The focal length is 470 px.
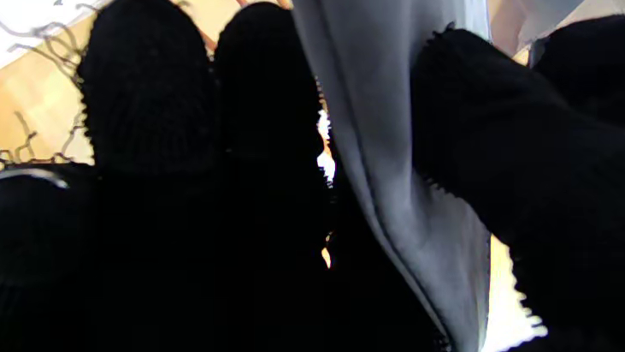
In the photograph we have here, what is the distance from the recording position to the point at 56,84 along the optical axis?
468mm

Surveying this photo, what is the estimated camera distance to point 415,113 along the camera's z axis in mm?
85

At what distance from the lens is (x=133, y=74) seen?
7.0cm

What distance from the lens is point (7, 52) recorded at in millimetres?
407

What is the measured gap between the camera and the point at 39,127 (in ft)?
1.500

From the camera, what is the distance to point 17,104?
0.451m

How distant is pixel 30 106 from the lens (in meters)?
0.455
